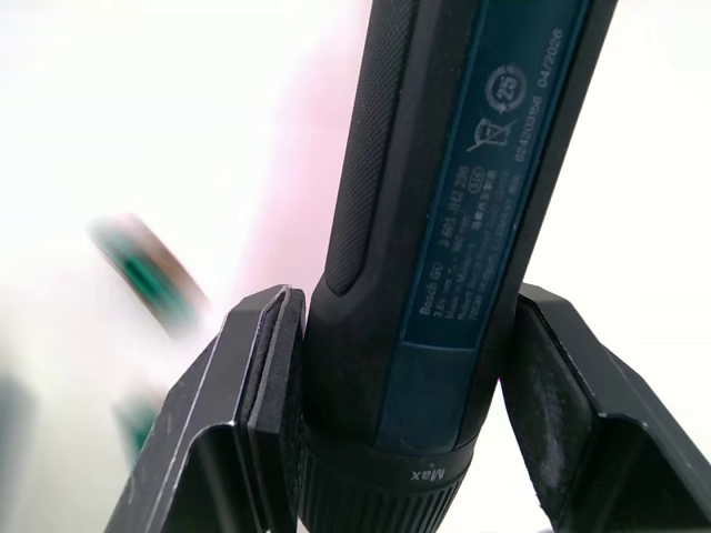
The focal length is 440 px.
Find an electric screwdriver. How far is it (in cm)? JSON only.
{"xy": [472, 86], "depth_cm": 5.8}
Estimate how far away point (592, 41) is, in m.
0.06
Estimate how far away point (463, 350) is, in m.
0.07
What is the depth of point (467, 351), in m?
0.07
